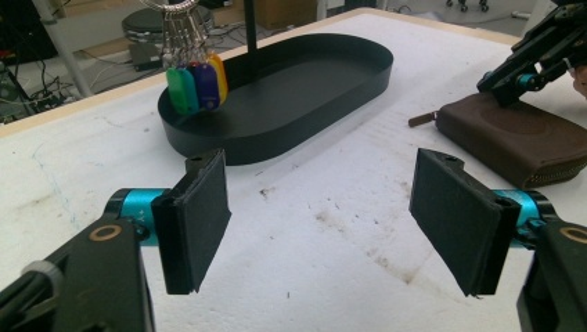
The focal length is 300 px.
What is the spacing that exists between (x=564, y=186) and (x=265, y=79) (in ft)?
1.06

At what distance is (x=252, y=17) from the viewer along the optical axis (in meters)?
0.34

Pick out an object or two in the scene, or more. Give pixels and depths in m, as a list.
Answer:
- pouch (526,139): 0.242 m

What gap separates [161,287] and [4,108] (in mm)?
1522

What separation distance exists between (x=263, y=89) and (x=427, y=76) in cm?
21.5

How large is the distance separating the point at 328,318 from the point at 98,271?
14.0 cm

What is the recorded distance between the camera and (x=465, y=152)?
27.2 centimetres

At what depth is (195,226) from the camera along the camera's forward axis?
0.262 ft

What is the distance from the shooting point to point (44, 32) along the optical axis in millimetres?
1978

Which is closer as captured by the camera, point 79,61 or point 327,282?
point 327,282

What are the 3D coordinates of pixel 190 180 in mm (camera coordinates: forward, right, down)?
(84, -29, 4)

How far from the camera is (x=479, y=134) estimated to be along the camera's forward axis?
0.840ft

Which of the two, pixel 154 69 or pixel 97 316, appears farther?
pixel 154 69

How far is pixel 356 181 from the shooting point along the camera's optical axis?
0.808 ft

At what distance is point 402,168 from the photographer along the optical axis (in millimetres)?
258

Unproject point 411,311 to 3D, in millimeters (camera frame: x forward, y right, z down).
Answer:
(168, 66, 82)

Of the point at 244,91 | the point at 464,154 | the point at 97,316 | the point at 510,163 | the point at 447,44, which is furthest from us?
the point at 447,44

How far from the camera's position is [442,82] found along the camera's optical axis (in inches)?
14.93
